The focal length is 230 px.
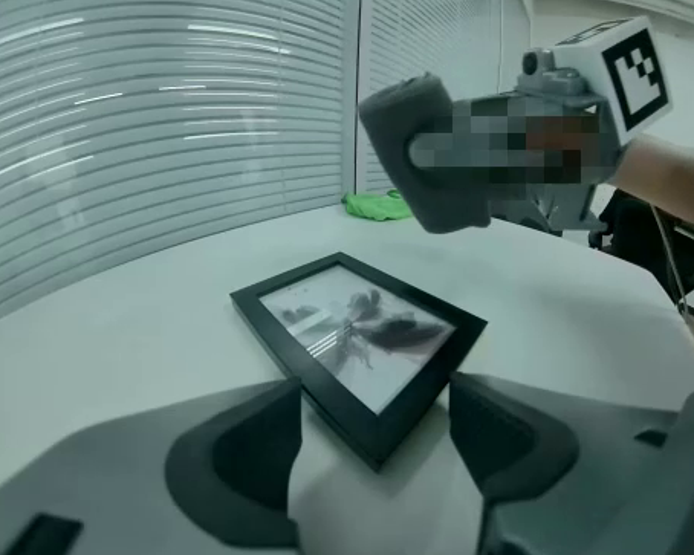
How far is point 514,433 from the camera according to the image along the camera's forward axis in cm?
4.7

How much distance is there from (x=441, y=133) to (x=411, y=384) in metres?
0.144

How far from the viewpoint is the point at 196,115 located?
26.5 cm

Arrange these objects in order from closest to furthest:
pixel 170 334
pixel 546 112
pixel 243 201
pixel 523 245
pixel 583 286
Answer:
1. pixel 546 112
2. pixel 170 334
3. pixel 583 286
4. pixel 523 245
5. pixel 243 201

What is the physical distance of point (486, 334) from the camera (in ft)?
0.499

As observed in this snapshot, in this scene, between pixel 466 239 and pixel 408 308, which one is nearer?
pixel 408 308

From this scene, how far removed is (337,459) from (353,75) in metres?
0.555

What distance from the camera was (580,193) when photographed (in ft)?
0.329

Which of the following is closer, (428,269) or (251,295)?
(251,295)

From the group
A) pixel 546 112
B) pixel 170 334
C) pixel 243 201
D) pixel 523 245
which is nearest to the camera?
pixel 546 112

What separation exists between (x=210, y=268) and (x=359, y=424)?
0.232 metres

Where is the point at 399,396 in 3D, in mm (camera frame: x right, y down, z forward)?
(24, 58, 103)

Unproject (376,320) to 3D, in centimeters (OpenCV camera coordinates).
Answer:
(2.0, 2.9, 15.4)

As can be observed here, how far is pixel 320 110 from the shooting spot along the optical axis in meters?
0.389

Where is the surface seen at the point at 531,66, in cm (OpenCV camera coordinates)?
(12.9, -15.2, 9.4)

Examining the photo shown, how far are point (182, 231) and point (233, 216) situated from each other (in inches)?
3.42

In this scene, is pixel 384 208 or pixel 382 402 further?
pixel 384 208

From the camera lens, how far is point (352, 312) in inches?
6.36

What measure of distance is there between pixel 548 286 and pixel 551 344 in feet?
0.330

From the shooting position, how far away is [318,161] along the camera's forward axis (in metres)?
0.442

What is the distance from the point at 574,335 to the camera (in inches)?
5.39

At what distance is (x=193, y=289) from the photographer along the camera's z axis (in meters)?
0.209

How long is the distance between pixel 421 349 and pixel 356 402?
51 mm
